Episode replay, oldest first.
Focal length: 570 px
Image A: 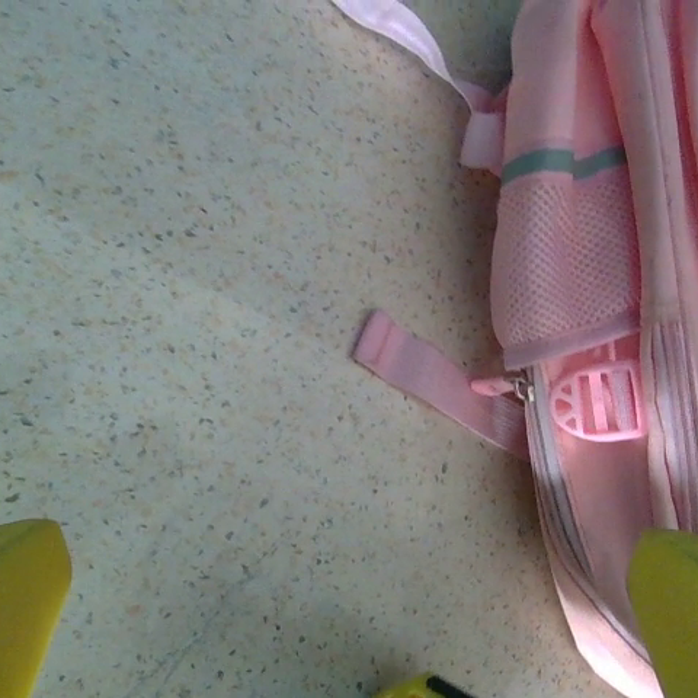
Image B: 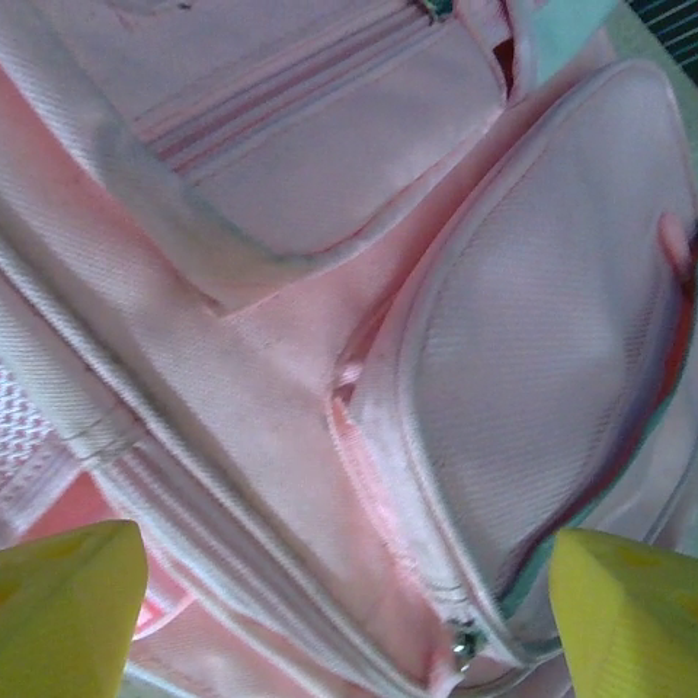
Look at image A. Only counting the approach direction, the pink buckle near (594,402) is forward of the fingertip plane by 13.9 cm.
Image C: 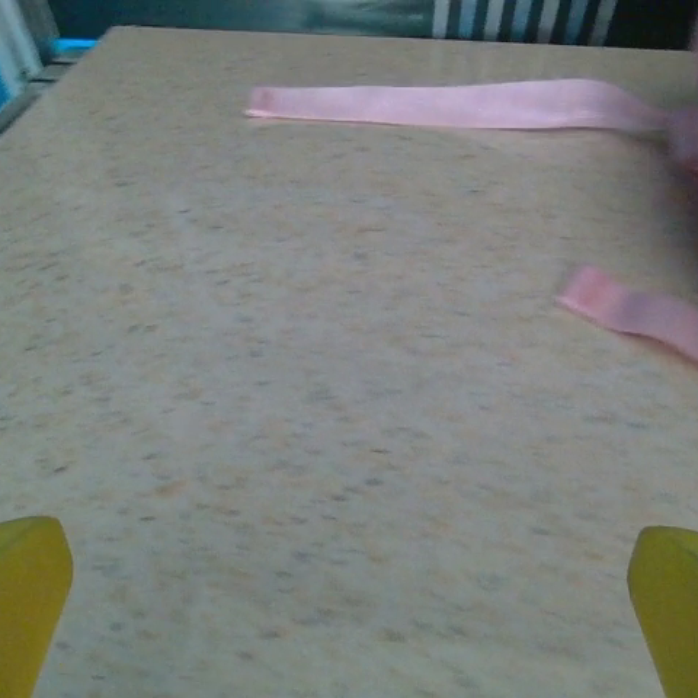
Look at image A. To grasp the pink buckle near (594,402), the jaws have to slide right.
